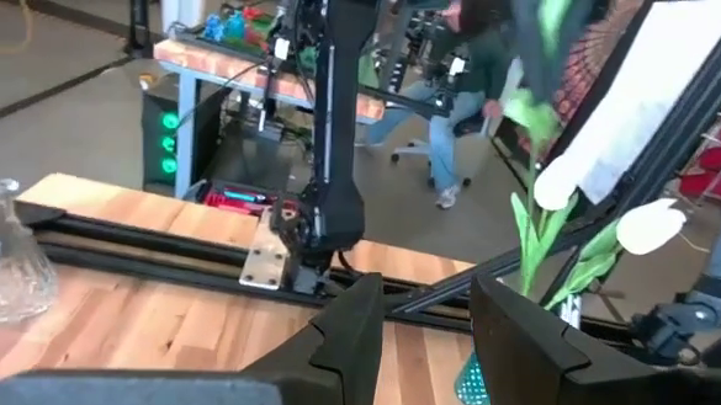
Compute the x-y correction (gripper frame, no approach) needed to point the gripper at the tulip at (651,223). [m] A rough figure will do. Right: 0.19 m / down: 0.05 m.
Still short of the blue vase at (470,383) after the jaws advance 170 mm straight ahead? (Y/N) Y.
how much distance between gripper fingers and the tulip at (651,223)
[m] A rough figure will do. 0.27 m.
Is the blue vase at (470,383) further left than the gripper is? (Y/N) N.
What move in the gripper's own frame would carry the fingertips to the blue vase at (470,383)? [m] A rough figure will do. Right: 0.08 m / down: 0.30 m / forward: 0.30 m.
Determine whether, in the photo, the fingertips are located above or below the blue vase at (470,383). Above.
